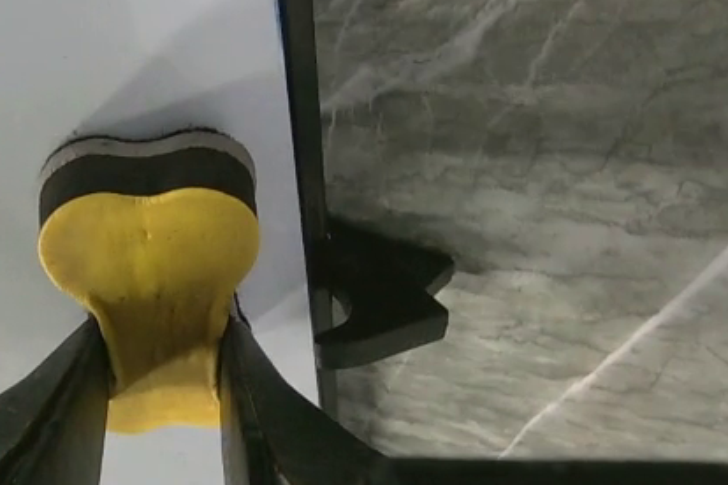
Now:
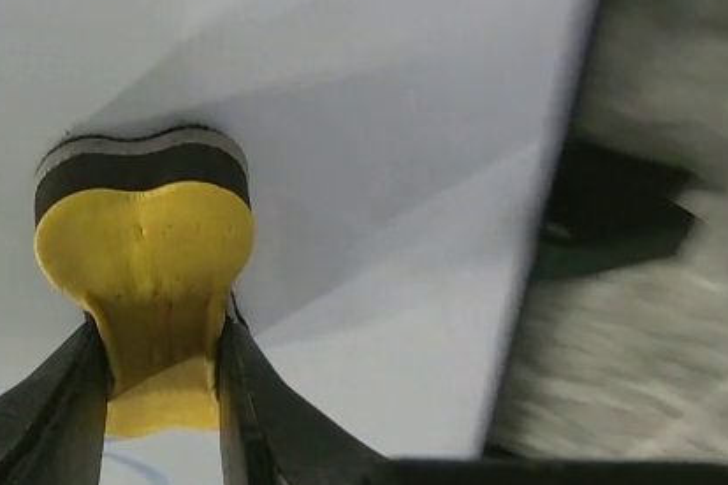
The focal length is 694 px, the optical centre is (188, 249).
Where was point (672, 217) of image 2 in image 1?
[426, 308]
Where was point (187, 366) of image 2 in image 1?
moved
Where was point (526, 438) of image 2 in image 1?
hidden
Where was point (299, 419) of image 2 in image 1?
on the gripper
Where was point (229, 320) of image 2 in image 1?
on the gripper
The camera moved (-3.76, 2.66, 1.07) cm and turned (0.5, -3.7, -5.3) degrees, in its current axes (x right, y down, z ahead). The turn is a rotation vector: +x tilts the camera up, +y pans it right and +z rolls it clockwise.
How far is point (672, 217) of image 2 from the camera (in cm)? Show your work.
In image 1: (426, 308)
Lens distortion: too large to triangulate
Depth by eye ≈ 14.0 cm
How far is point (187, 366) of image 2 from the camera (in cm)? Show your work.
In image 1: it moved, so can't triangulate
Depth by eye ≈ 13.5 cm
